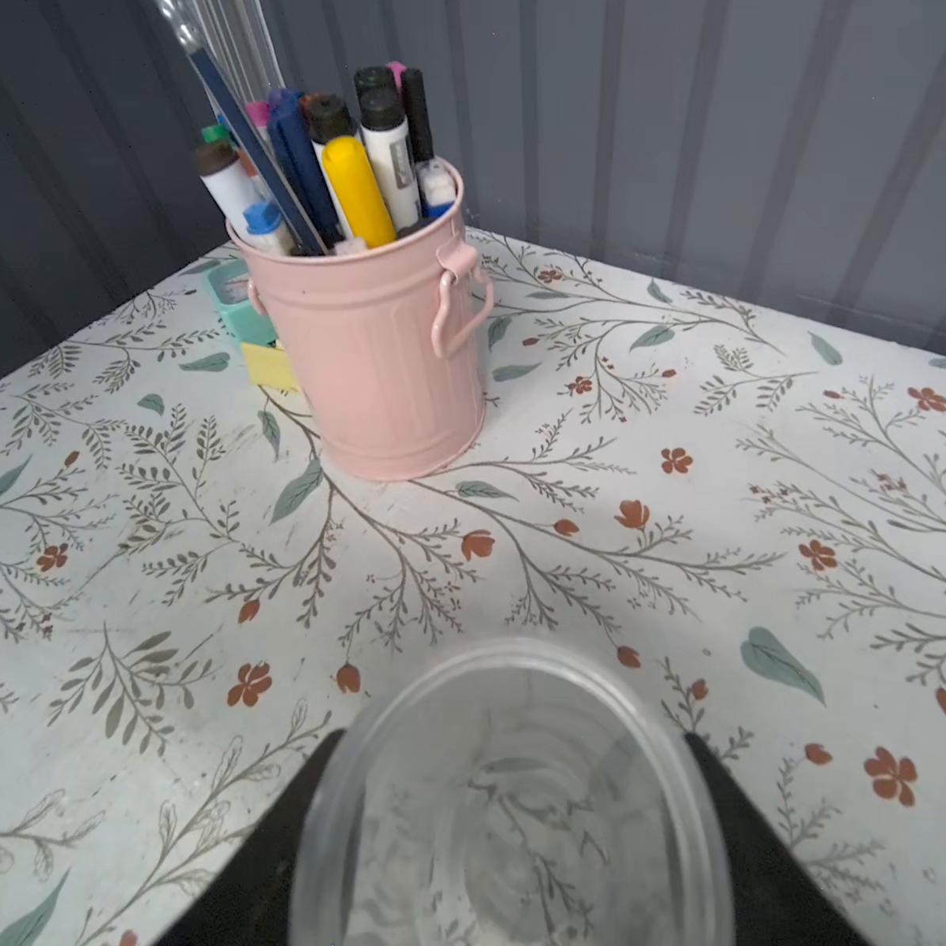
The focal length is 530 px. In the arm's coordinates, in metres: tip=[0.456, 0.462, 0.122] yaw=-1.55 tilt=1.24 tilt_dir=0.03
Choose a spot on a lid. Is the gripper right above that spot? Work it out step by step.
Lid: at (415, 100)
Where the gripper would land: (536, 877)
Offset right in the image ≈ -0.042 m
Offset up in the image ≈ 0.212 m
Image right, in the arm's axes = (cos(yaw), sin(yaw)) = (cos(-1.55), sin(-1.55)) = (0.021, -1.000)
Image up, in the arm's axes = (-sin(yaw), cos(yaw)) = (1.000, 0.021)
Move = offset right × image right + offset up × image up = -0.042 × (0.021, -1.000) + 0.212 × (1.000, 0.021) = (0.211, 0.046) m
Target = tip + move = (0.456, 0.462) + (0.211, 0.046) = (0.667, 0.508) m
Distance to move = √(0.211² + 0.046²) = 0.216 m
Lined up (within 0.02 m)? 0.216 ≥ 0.02, so no
